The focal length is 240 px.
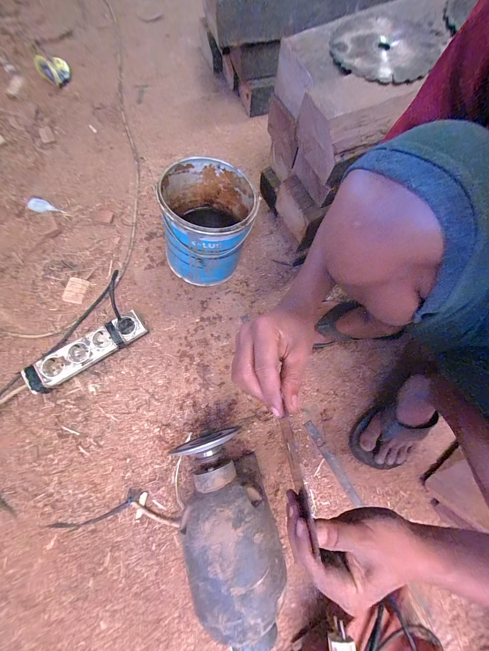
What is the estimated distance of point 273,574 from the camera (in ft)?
1.040

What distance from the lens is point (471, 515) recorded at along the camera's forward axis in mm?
426

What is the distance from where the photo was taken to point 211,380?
557mm

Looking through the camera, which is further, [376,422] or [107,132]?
[107,132]

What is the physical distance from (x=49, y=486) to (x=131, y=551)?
209mm

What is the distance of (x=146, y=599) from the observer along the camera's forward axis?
448mm

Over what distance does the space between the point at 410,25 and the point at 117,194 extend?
72.8cm

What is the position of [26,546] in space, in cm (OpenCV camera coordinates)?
(-42.8, 43.4, 47.5)

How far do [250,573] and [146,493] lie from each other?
0.911ft

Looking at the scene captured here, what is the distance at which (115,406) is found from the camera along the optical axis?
53.7 cm

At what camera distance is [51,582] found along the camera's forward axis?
459 mm

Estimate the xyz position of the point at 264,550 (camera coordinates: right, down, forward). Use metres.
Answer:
(0.026, 0.300, 0.323)

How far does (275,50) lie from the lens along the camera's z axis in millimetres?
686

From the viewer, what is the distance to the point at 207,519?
0.325m

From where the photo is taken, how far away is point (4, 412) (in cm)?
54.1

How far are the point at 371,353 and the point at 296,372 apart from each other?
446 millimetres

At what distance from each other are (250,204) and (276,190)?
16.6 cm

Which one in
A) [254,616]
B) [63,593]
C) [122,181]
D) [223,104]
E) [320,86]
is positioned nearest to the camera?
[254,616]

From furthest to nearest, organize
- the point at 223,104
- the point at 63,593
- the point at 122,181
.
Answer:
the point at 223,104 → the point at 122,181 → the point at 63,593

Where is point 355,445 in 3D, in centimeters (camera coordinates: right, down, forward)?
(23.4, 25.4, 51.2)

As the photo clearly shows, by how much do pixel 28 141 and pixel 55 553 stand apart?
1.100 meters

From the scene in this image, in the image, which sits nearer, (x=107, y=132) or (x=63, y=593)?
(x=63, y=593)

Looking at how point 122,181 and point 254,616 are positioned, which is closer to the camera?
point 254,616
